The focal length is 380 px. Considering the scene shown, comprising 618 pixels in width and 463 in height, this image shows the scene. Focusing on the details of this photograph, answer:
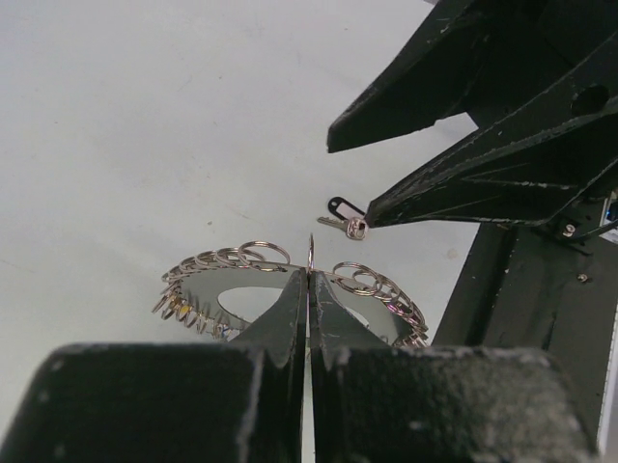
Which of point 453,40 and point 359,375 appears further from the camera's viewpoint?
point 453,40

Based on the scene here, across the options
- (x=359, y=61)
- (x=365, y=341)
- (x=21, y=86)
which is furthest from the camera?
(x=359, y=61)

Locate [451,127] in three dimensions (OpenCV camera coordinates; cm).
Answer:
(18.2, -14.0, 49.2)

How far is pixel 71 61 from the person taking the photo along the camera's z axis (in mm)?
464

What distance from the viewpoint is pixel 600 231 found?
427 millimetres

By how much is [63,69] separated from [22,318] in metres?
0.311

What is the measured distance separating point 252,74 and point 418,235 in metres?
0.299

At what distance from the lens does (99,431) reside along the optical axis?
3.0 centimetres

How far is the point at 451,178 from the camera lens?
0.141 m

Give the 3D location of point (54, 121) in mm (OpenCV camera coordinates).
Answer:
(-290, -128, 420)

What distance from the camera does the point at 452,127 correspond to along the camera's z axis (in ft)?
1.614

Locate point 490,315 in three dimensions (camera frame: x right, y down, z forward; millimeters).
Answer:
(176, 81, 371)

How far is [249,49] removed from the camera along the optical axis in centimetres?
51.6

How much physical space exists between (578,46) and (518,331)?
0.298 m

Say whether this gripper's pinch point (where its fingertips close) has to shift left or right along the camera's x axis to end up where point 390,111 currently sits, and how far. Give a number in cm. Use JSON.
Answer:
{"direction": "right", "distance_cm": 3.8}

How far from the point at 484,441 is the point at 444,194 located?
0.419 feet

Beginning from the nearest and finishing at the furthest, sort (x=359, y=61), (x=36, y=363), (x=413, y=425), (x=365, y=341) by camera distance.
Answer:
(x=413, y=425), (x=365, y=341), (x=36, y=363), (x=359, y=61)

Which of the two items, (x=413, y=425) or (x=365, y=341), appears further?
(x=365, y=341)

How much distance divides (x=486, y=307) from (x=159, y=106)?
429 millimetres

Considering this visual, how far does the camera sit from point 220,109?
0.458 meters

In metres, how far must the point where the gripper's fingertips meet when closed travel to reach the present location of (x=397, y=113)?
0.089

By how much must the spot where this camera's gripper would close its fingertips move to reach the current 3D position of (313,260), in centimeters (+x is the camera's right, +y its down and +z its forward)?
(0.3, 0.8, 21.5)

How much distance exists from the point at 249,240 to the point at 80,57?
336mm

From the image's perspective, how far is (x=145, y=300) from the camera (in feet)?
1.110

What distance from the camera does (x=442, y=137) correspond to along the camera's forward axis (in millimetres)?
481

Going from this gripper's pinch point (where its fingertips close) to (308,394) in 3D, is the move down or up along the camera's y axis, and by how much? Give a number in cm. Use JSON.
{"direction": "down", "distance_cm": 1.8}

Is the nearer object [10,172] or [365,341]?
[365,341]
